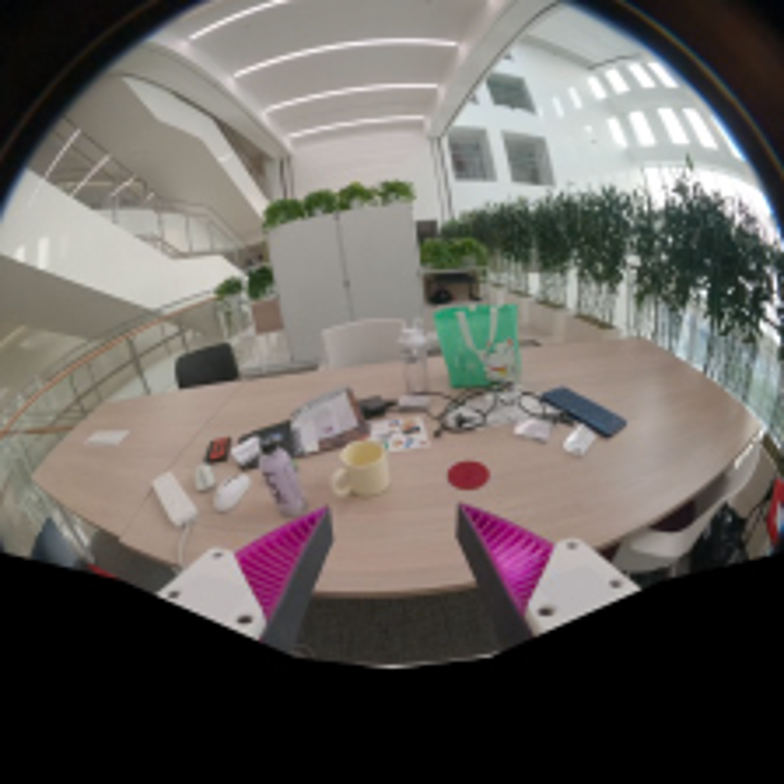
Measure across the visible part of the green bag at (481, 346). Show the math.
True size ~ 24.1 cm
Edge pixels: (442, 346), (516, 346)
Apparent size = 516 - 442 = 74 px
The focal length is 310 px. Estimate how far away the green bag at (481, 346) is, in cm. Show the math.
Depth = focal length * true size / apparent size = 310 * 24.1 / 74 = 101.0 cm
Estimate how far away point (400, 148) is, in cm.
619.9
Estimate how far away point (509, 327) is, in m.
0.902
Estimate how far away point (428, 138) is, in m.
6.036
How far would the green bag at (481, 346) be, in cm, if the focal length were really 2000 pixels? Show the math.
Depth = focal length * true size / apparent size = 2000 * 24.1 / 74 = 651.4 cm
